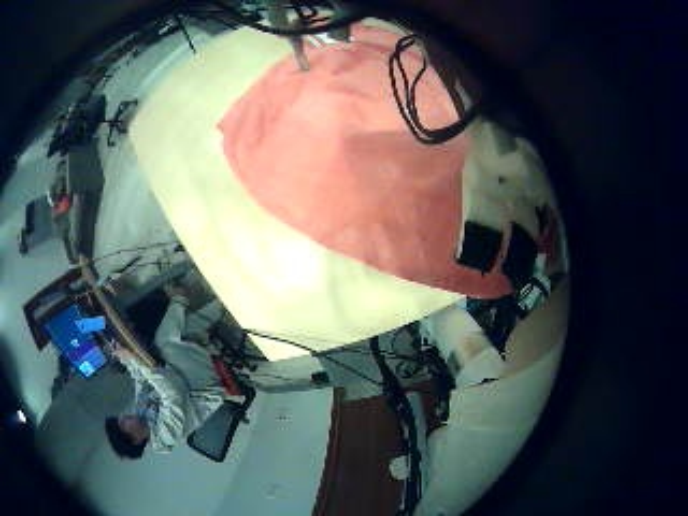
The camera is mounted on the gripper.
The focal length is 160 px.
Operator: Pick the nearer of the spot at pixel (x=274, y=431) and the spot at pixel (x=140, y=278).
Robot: The spot at pixel (x=274, y=431).
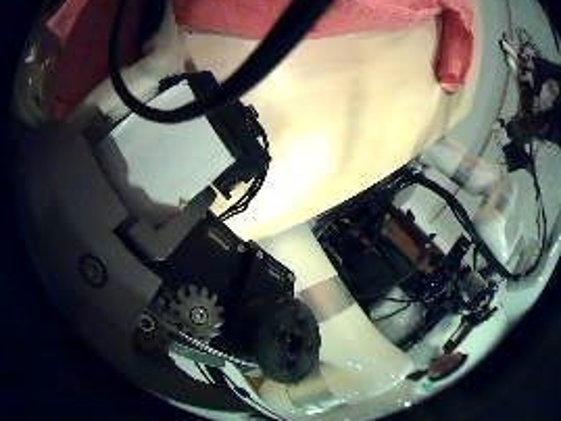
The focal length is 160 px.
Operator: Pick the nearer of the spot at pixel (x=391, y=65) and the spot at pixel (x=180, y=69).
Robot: The spot at pixel (x=180, y=69).
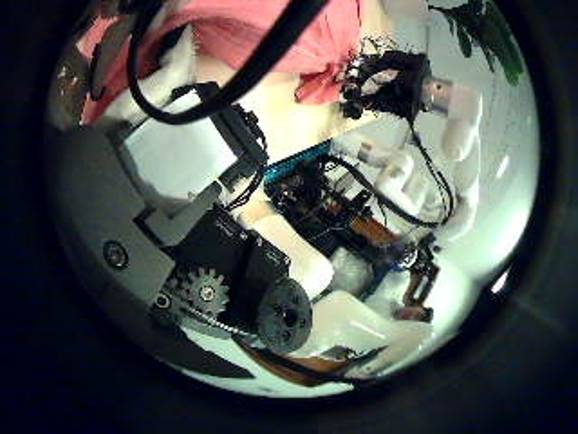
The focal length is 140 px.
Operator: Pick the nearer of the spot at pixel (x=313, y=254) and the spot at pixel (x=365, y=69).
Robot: The spot at pixel (x=313, y=254).
